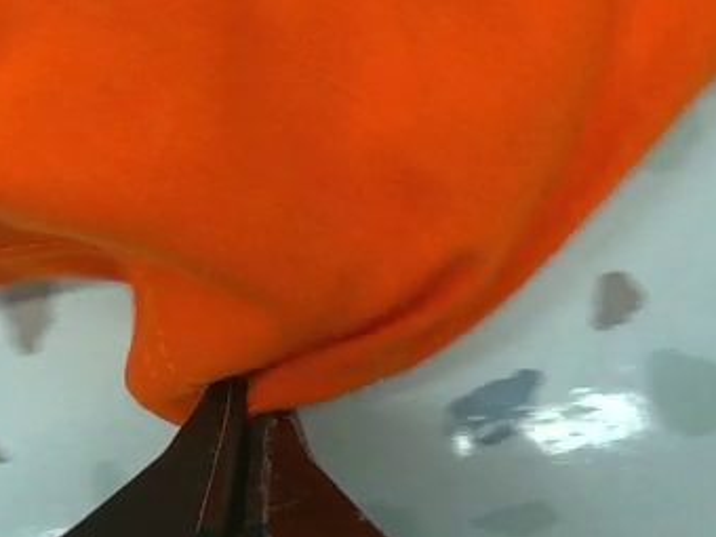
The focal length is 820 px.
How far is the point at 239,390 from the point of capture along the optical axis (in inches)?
5.36

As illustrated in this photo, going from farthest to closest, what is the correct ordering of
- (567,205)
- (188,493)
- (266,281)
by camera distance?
(567,205), (266,281), (188,493)

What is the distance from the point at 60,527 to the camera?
0.518ft

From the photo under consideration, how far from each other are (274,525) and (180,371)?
0.183 ft

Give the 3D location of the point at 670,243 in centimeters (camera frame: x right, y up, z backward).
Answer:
(5.8, 0.5, -15.6)

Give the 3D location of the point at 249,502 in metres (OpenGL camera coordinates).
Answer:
(-0.013, -0.027, -0.094)

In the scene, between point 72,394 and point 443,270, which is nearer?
point 443,270

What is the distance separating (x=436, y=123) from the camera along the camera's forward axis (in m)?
0.132

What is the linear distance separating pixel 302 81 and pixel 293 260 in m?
0.029

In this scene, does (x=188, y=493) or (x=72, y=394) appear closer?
(x=188, y=493)

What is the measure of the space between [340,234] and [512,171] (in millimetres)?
29

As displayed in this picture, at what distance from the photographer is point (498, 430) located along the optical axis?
0.157 metres

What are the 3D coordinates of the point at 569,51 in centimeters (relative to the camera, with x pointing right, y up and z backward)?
(3.4, 3.5, -13.5)

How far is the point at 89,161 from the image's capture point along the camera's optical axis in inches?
4.91

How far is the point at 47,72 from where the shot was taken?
128 millimetres

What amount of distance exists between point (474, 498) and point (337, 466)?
0.026 metres

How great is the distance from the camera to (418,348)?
5.92 inches

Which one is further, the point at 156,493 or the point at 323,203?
the point at 323,203

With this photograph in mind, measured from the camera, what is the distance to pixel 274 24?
132 mm

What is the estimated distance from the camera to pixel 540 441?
15.6 centimetres

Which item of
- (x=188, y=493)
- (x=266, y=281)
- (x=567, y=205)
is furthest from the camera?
(x=567, y=205)

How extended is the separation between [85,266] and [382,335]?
0.057 metres

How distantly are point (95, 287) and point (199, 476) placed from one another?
7.1 centimetres
